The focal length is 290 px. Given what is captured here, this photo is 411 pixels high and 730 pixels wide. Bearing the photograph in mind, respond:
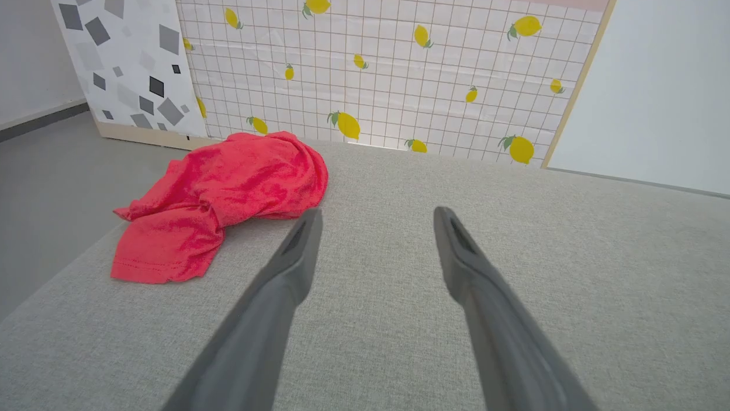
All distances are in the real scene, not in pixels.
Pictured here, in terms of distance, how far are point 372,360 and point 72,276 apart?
0.911 ft

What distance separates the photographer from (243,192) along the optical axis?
0.300 meters

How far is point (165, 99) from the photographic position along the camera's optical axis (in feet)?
3.589

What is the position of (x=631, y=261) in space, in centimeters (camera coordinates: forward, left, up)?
(29.7, -28.1, -5.9)

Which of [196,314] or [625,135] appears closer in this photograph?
[196,314]

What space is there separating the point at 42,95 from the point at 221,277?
6.209 ft

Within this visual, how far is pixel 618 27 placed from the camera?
82.9 cm

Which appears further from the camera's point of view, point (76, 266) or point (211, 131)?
point (211, 131)

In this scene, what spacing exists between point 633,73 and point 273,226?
48.17 inches

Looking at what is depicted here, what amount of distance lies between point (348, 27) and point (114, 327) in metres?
0.910

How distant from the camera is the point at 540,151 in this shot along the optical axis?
0.955 metres

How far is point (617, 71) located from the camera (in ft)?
2.954

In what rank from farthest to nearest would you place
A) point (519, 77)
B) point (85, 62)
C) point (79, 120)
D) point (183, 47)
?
point (79, 120) → point (85, 62) → point (183, 47) → point (519, 77)

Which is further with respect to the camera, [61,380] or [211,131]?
[211,131]

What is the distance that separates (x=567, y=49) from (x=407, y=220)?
0.828 meters

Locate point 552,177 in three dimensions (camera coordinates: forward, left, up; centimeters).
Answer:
(44.3, -28.9, 4.4)

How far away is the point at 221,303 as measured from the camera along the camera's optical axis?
239 millimetres

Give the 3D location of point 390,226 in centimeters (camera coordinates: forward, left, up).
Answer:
(31.8, -2.7, -2.3)

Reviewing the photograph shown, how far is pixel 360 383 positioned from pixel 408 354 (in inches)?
1.57

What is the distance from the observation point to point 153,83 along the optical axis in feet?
3.494

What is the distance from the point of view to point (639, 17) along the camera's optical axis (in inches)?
31.72

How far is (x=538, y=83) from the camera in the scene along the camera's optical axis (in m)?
0.846

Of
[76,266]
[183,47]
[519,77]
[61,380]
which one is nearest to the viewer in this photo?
[61,380]
